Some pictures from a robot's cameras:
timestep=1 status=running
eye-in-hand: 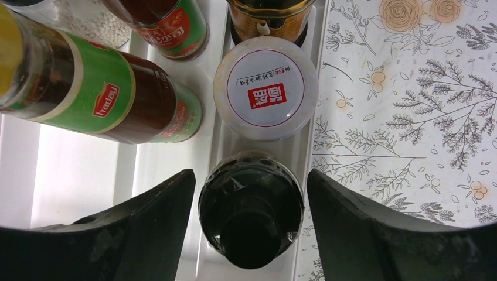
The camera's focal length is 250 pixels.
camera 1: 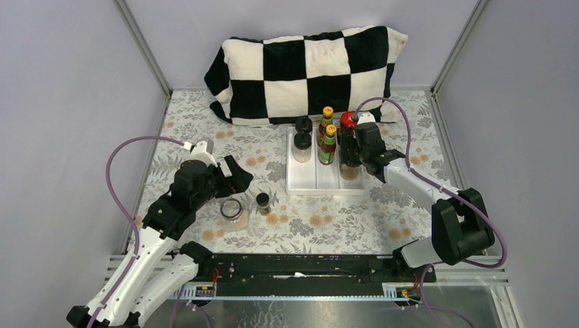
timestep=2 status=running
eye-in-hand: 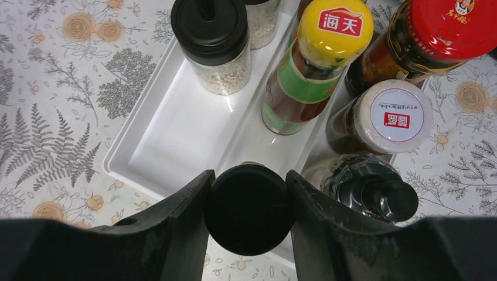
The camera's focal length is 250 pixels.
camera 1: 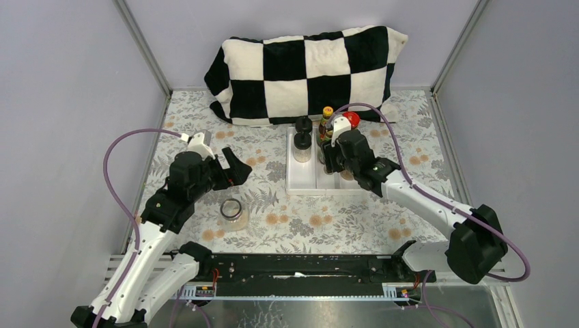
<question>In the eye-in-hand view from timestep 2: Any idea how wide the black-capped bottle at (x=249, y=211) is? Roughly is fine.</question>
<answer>4 cm</answer>
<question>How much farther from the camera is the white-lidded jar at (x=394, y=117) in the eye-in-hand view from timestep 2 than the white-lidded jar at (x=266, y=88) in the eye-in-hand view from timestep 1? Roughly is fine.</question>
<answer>6 cm</answer>
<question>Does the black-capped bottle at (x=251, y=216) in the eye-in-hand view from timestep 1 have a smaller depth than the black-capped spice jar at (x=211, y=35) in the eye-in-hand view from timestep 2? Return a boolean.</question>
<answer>True</answer>
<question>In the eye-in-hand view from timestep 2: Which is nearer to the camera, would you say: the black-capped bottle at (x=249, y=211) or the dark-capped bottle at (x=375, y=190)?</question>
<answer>The black-capped bottle</answer>
